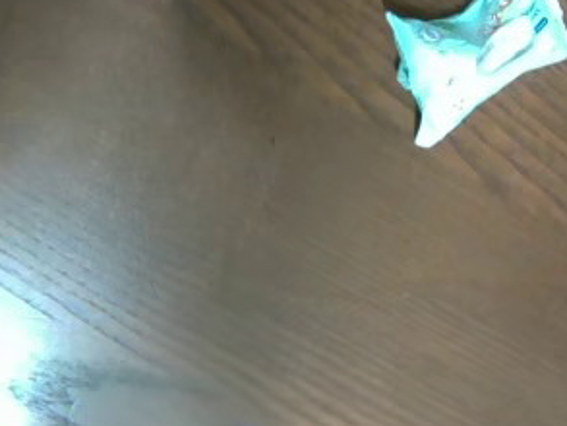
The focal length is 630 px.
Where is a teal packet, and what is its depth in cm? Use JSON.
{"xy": [465, 53], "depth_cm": 36.1}
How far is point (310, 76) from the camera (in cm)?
37.3
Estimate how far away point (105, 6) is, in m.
0.35
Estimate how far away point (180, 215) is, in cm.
35.5
